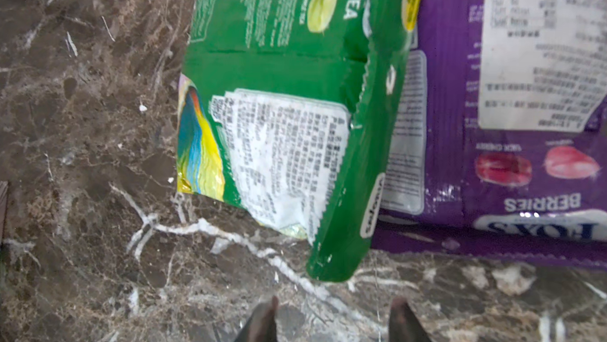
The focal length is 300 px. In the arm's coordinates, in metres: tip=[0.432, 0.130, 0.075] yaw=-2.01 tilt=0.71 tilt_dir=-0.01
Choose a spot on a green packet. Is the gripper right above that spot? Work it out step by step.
Green packet: pixel (303, 21)
Spot straight below the gripper: (369, 272)
Gap right in the image ≈ -0.010 m
Gap up in the image ≈ 0.097 m
Image right, in the arm's axes = (cos(yaw), sin(yaw)) = (cos(-2.01), sin(-2.01)) = (-0.425, -0.905)
Image up, in the arm's axes = (-sin(yaw), cos(yaw)) = (0.905, -0.425)
Move = gap right · image right + gap up · image up = -0.010 · (-0.425, -0.905) + 0.097 · (0.905, -0.425) = (0.092, -0.032) m
New position = tip + move = (0.432, 0.130) + (0.092, -0.032) = (0.524, 0.098) m
Length of the move = √(0.092² + (-0.032)²) = 0.097 m
Lined up (within 0.02 m)? 0.097 ≥ 0.02, so no
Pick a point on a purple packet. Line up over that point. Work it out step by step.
Purple packet: pixel (509, 182)
Spot straight below the gripper: (369, 272)
Gap right in the image ≈ 0.059 m
Gap up in the image ≈ 0.039 m
Image right, in the arm's axes = (cos(yaw), sin(yaw)) = (cos(-2.01), sin(-2.01)) = (-0.425, -0.905)
Image up, in the arm's axes = (-sin(yaw), cos(yaw)) = (0.905, -0.425)
Move = gap right · image right + gap up · image up = 0.059 · (-0.425, -0.905) + 0.039 · (0.905, -0.425) = (0.010, -0.070) m
New position = tip + move = (0.432, 0.130) + (0.010, -0.070) = (0.442, 0.060) m
Length of the move = √(0.010² + (-0.070)²) = 0.071 m
Lined up to begin with (within 0.02 m)? 0.071 ≥ 0.02, so no
